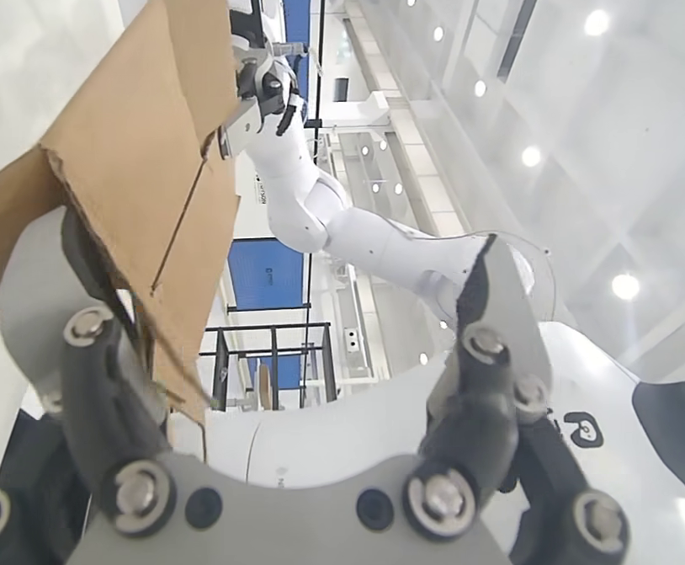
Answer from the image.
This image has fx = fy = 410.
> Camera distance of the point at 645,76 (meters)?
From where the picture was taken, the point at 645,76 is about 3.710 m away.
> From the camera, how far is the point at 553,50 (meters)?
From where the picture was taken, the point at 553,50 is about 4.438 m away.
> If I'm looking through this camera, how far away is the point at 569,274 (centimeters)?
In camera coordinates, the point at 569,274 has a depth of 494.0 cm.
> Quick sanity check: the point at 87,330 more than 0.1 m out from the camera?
no
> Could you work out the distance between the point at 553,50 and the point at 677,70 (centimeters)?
The point at 553,50 and the point at 677,70 are 135.3 cm apart.
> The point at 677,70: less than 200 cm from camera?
no
